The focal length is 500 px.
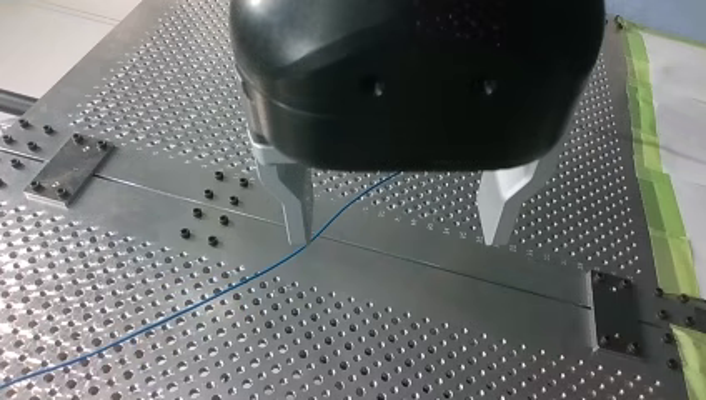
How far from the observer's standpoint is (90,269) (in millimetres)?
499

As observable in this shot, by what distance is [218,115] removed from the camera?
0.665m

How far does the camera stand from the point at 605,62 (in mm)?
895

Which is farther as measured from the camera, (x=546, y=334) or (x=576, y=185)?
(x=576, y=185)

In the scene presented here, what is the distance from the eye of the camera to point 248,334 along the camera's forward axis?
0.480 m

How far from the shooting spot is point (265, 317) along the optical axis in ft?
1.618

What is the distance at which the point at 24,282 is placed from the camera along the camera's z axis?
47.9 cm

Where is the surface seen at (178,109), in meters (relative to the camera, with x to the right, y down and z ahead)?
(-0.235, -0.139, 0.662)

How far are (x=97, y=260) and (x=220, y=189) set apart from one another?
0.149 metres

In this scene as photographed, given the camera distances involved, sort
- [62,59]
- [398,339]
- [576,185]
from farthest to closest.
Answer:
[62,59], [576,185], [398,339]

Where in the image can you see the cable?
[208, 299]

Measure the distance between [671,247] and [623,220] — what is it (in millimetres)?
63

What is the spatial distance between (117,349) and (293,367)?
15.9 cm

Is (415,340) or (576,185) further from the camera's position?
(576,185)

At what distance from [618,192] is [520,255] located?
20.2cm

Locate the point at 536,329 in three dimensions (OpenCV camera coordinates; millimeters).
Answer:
(186, 118, 530)

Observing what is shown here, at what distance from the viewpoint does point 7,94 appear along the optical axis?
0.671 meters

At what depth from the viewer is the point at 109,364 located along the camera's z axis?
1.458 feet
